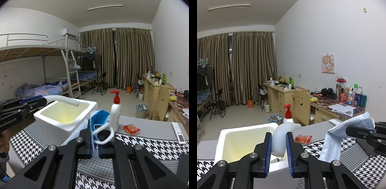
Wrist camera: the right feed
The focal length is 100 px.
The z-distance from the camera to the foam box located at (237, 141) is 8 inches.
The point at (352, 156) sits 11 inches from the camera.
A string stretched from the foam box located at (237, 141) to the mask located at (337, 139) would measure 9 inches.
